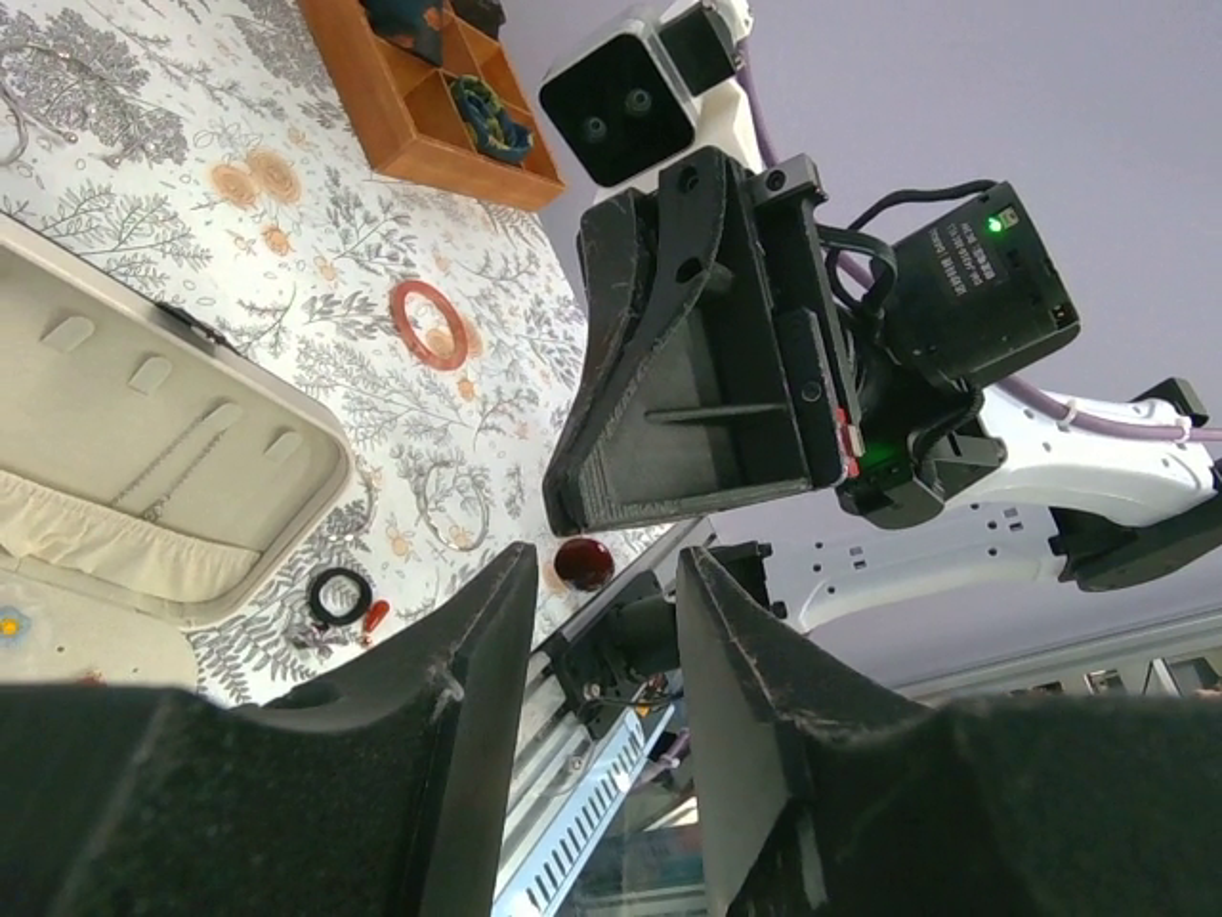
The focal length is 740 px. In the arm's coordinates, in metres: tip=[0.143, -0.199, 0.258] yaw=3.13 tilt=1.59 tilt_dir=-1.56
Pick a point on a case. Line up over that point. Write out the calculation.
Case: pixel (167, 469)
Where the gripper would land: (18, 796)
Offset right in the image ≈ -0.029 m (measured parallel to the ground, though from here the point appears right of the landing spot)
Offset up in the image ≈ 0.093 m
Image right, in the arm's axes = (cos(yaw), sin(yaw)) = (cos(3.13), sin(3.13)) = (-1.000, 0.012)
Image up, in the arm's axes = (-sin(yaw), cos(yaw)) = (-0.012, -1.000)
Move = offset right * image right + offset up * image up = -0.029 * (-1.000, 0.012) + 0.093 * (-0.012, -1.000) = (0.028, -0.093) m
Target = tip + move = (0.143, -0.199) + (0.028, -0.093) = (0.171, -0.292) m
Distance to move = sqrt(0.028^2 + (-0.093)^2) = 0.097 m
Lined up before the move (within 0.02 m)? 0.097 >= 0.02, so no
